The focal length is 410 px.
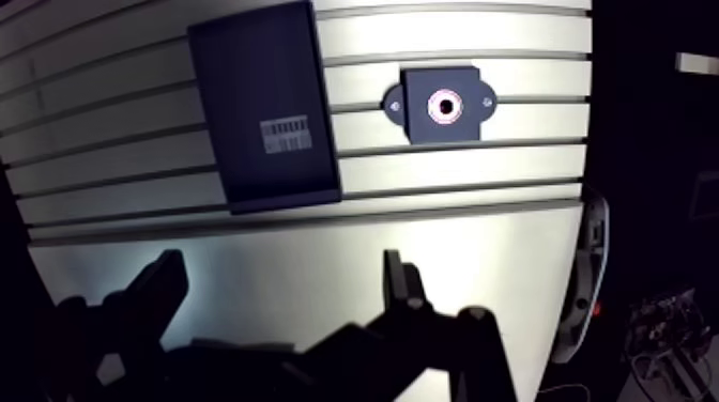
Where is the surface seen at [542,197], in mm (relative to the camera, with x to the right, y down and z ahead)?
(226, -18, 457)

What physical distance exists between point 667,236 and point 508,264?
1714mm

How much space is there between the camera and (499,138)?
426 mm

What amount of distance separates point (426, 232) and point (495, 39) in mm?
229

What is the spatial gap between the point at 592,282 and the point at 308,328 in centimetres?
39.0

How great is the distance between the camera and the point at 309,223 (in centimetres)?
46.8

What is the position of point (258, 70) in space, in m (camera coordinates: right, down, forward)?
(-0.098, -0.144, 0.391)

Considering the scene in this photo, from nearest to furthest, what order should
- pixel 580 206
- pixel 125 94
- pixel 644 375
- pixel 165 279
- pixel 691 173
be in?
1. pixel 165 279
2. pixel 125 94
3. pixel 580 206
4. pixel 691 173
5. pixel 644 375

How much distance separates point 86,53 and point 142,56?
8.2 centimetres

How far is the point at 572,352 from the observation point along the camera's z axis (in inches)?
21.42

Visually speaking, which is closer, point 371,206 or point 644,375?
point 371,206

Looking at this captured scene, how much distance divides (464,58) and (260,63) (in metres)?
0.21

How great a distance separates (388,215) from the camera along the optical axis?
0.47 m

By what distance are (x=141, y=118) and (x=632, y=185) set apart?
1.77 metres

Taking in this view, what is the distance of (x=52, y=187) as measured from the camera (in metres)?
0.46

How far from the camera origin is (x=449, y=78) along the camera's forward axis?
37.5cm

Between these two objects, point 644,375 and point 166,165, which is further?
point 644,375

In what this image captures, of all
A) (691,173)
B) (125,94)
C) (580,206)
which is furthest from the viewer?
(691,173)

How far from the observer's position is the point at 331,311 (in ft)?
1.70

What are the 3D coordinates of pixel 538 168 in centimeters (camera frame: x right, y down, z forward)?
(21.2, -5.1, 44.0)

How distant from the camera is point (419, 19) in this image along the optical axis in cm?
37.2

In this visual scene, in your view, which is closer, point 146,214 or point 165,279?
point 165,279

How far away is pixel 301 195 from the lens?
431 mm
